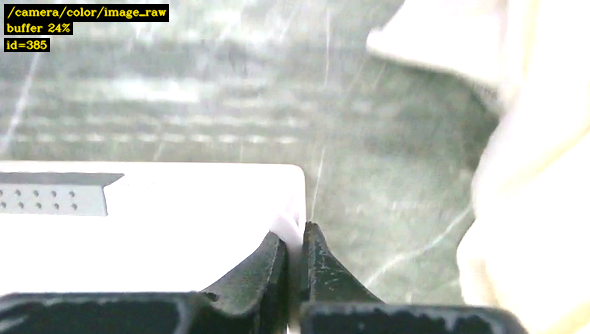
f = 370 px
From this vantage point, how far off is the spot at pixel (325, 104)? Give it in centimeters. 18.7 centimeters
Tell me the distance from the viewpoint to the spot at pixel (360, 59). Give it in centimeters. 17.8 centimeters
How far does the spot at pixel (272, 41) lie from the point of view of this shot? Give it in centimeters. 18.1 centimeters
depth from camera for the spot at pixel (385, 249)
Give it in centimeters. 20.7 centimeters
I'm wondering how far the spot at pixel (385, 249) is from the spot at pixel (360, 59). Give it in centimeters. 10.6 centimeters
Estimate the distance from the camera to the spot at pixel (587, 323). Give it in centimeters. 16.3 centimeters
